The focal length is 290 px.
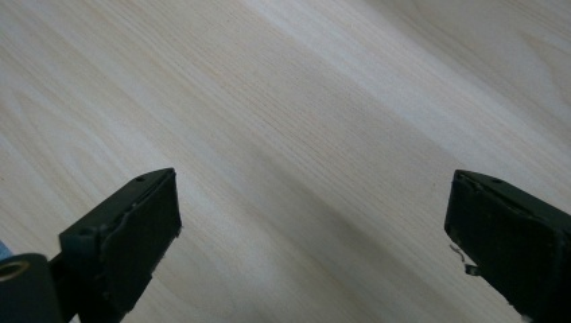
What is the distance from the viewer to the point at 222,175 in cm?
15.1

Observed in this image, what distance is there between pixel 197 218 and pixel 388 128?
0.11 meters

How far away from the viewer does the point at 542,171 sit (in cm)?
13.5

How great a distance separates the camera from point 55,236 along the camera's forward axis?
0.512 feet

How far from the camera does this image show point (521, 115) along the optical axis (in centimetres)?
13.8

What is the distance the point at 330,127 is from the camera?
0.485 feet

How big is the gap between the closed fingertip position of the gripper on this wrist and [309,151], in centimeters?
3.7

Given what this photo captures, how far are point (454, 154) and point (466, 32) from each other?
6.2 centimetres

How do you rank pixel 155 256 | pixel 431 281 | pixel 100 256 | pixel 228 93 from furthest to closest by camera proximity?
pixel 228 93 > pixel 431 281 > pixel 155 256 > pixel 100 256

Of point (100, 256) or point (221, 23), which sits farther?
point (221, 23)

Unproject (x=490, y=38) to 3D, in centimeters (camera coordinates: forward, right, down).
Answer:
(14.4, 10.2, -6.1)

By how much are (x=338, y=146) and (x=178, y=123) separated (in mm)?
86

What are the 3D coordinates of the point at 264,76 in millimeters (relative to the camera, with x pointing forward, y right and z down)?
(155, -11, -45)

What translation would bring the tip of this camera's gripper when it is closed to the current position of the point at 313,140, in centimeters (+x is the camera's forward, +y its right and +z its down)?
(3.6, 0.5, -1.7)

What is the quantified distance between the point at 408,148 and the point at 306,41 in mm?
77

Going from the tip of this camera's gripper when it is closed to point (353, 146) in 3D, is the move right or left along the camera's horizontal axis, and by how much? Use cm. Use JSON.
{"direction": "right", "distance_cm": 2.5}

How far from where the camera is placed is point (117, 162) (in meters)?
0.16

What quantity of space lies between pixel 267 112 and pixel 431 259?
106mm

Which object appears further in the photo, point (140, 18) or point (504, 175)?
point (140, 18)

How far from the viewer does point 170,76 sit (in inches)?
6.34

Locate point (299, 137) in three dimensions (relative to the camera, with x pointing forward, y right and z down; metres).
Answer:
(0.149, 0.007, -0.012)

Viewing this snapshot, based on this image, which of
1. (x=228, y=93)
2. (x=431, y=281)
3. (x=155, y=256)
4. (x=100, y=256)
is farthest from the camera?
(x=228, y=93)

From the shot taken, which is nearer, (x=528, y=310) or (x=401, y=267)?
(x=528, y=310)

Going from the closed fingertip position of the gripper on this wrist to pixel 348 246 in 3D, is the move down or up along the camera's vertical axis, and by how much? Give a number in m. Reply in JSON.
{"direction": "down", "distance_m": 0.035}

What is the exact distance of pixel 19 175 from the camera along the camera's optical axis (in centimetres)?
16.4

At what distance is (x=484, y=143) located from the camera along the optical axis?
0.455 feet

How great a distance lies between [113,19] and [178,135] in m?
0.08
